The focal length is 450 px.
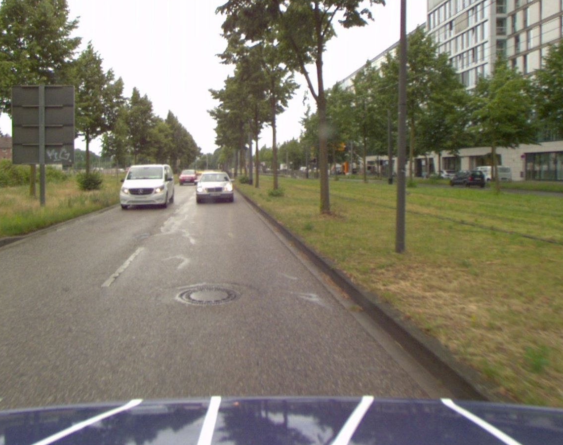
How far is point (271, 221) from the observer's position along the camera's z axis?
12890 millimetres

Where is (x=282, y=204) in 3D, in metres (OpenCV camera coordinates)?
(-0.13, -0.70, 16.88)

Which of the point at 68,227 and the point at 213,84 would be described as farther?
the point at 213,84

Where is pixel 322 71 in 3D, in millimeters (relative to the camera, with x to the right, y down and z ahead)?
(1035, -4179, 12353)

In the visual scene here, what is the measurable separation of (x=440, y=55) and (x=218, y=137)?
33.8 m

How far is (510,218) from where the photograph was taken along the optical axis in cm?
1341

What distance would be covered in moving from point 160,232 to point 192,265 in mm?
4479

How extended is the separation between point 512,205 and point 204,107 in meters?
27.4

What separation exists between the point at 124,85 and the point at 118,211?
1510cm

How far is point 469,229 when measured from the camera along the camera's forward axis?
1123 centimetres

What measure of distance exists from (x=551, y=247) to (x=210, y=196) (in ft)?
46.0

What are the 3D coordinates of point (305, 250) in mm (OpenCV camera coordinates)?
(335, 462, 8125)

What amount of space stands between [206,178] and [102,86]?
12595 millimetres

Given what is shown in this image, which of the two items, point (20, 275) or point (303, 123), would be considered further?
point (303, 123)

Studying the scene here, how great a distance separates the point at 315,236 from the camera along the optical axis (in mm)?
9564

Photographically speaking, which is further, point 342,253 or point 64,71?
point 64,71

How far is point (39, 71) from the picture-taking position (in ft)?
65.9

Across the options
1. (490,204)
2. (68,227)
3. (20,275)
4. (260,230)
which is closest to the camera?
(20,275)

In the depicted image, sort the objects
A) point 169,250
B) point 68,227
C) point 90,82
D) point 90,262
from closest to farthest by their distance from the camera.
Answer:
point 90,262 → point 169,250 → point 68,227 → point 90,82

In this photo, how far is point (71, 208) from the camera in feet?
50.9

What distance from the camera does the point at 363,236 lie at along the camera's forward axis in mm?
9697

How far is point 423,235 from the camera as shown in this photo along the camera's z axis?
10.4 metres

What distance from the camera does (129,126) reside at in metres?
46.6
